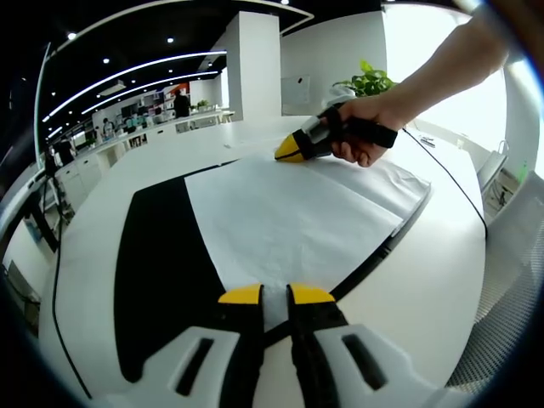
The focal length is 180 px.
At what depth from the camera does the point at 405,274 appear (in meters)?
0.120

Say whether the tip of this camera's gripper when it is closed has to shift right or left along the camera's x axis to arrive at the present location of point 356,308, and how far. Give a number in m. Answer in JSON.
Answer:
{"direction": "right", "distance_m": 0.056}

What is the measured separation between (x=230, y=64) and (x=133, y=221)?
10.627 feet

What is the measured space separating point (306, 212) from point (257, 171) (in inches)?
5.33

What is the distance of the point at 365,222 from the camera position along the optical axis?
170mm

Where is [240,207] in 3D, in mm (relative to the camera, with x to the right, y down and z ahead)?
(-39, 5, 210)

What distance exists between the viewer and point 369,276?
126 mm

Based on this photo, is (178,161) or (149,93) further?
(149,93)

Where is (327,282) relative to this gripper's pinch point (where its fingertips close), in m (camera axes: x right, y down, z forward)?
(0.037, 0.001, 0.007)

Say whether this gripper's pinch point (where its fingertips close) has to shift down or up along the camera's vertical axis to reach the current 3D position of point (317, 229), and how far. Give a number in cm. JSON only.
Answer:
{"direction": "up", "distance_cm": 3.3}

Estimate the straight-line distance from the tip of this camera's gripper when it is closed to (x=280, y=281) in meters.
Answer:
0.010

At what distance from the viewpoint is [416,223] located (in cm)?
17.2

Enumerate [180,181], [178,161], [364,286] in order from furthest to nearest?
[178,161] → [180,181] → [364,286]

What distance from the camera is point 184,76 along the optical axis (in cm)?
468.5

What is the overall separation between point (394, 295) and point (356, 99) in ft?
0.908

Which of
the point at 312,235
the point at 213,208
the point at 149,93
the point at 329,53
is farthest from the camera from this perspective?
the point at 149,93

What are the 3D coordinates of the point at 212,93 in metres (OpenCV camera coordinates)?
(-2.287, -4.106, 5.505)

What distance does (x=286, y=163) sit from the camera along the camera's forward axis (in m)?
0.306

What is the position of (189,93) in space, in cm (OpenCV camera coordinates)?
(-305.5, -398.1, 500.9)

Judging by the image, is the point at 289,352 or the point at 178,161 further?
the point at 178,161

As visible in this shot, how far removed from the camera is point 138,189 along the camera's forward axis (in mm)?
283

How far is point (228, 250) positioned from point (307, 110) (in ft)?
11.356

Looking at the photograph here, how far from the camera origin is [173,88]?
4.659m

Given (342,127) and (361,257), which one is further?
(342,127)

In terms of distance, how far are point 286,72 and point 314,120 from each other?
3.857 m

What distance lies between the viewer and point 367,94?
0.640m
